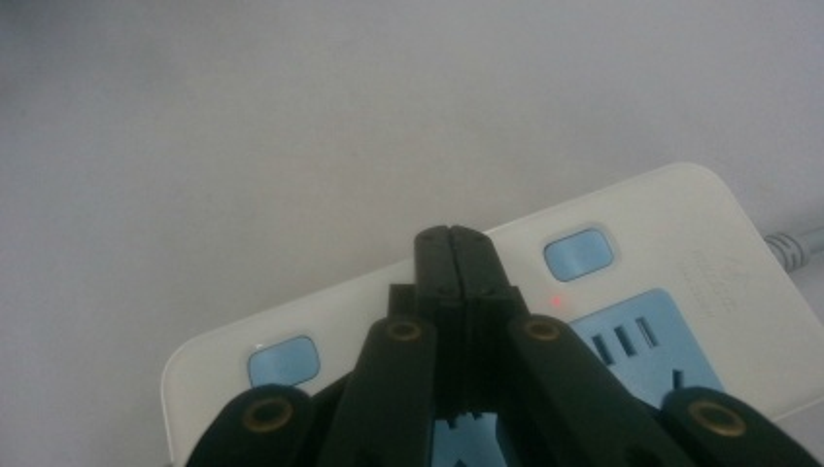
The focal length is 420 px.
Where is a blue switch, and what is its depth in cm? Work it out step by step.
Location: (576, 255)
Opposite edges: (548, 267), (608, 243)
Size in pixels = sqrt((608 - 548)^2 + (267 - 243)^2) = 65 px
Real size ≈ 1.8 cm
Distance from the camera = focal length * real size / size in pixels = 420 * 1.8 / 65 = 11.6 cm
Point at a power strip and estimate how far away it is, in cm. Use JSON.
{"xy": [642, 261], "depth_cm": 11.5}
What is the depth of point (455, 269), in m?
0.086
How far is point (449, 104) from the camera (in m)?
0.166
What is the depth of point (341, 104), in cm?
16.7
